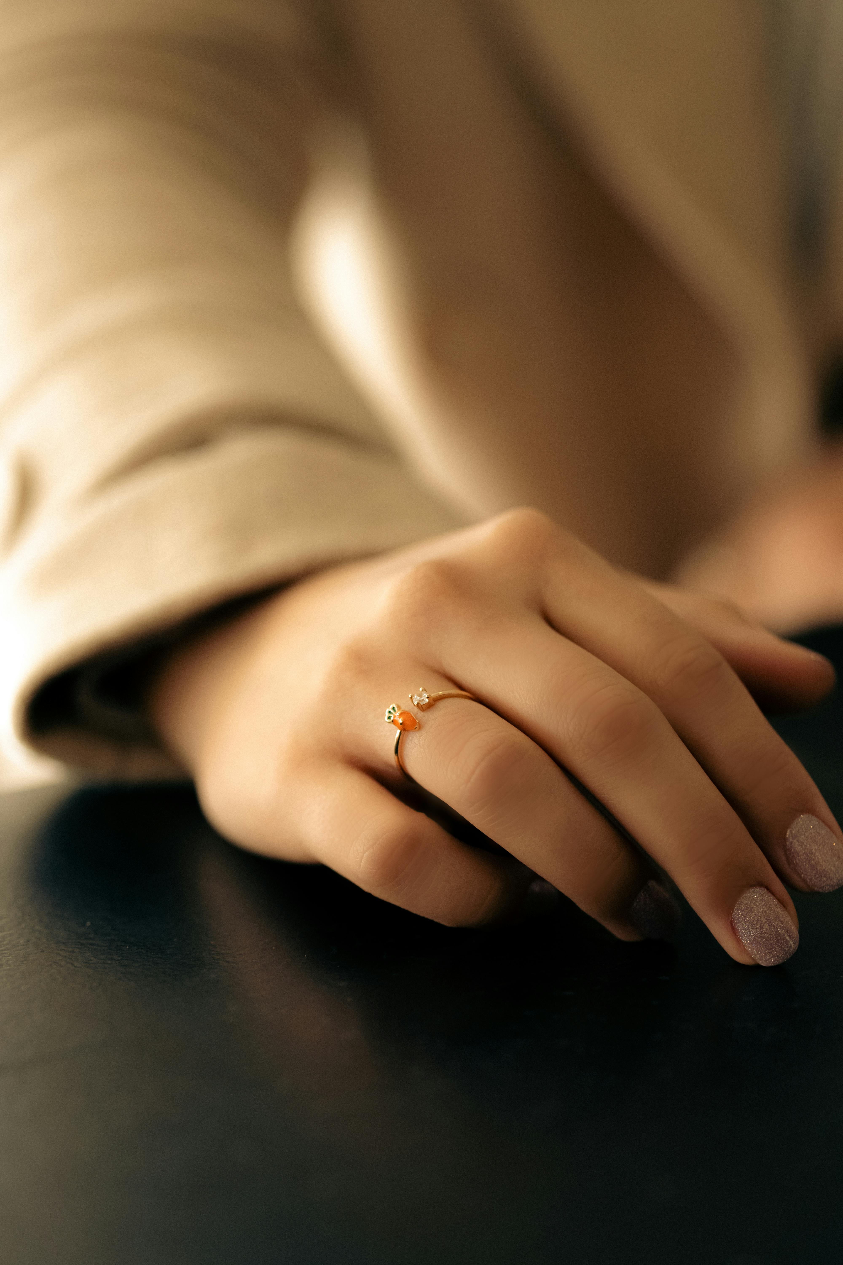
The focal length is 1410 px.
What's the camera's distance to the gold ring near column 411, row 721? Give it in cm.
Roughly 25.0 centimetres

